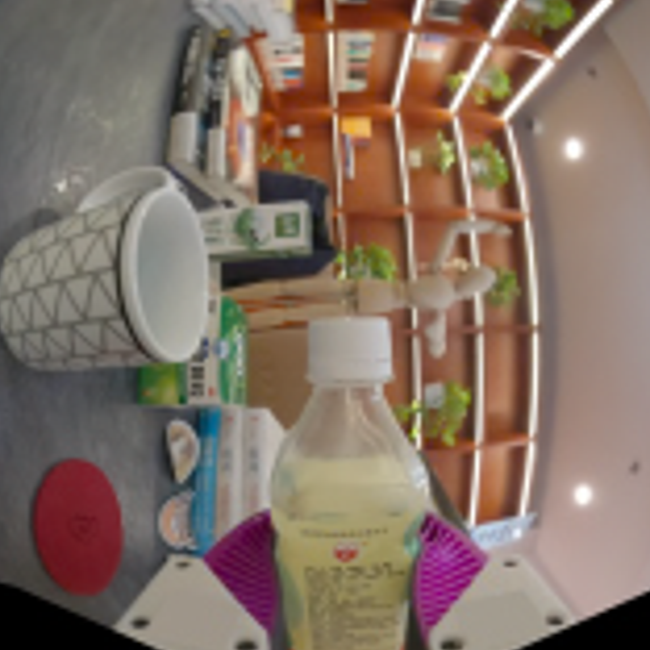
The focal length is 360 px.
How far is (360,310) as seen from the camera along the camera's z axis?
14.72 inches

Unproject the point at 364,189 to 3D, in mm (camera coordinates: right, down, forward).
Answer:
(269, -963, 2443)

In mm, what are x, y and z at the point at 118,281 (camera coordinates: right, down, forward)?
(-71, -17, 111)

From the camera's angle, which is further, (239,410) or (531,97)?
(531,97)

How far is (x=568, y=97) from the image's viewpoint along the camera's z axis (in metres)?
1.594

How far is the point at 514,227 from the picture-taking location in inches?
93.89

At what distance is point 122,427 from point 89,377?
5.3 cm

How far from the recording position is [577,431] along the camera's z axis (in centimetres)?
191.4

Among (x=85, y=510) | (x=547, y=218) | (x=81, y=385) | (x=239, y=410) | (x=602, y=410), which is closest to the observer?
(x=85, y=510)

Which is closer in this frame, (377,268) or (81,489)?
(81,489)

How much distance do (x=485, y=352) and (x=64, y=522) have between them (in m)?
2.644

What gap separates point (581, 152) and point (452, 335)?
1.606 metres

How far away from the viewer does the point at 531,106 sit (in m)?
1.946

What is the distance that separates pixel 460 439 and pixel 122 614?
261.2cm

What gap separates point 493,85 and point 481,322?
1.673 metres

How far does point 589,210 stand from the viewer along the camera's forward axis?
1.709 m

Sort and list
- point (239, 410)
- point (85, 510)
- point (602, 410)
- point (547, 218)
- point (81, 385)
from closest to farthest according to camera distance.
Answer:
point (85, 510) → point (81, 385) → point (239, 410) → point (602, 410) → point (547, 218)

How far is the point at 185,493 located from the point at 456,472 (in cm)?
257.8

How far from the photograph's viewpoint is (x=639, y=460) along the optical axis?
1.260 m

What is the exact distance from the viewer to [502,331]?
2.364 meters

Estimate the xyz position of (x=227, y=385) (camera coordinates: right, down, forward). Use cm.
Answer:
(-7.4, 4.4, 26.4)

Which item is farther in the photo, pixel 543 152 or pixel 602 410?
pixel 543 152

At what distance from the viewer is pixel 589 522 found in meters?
1.589
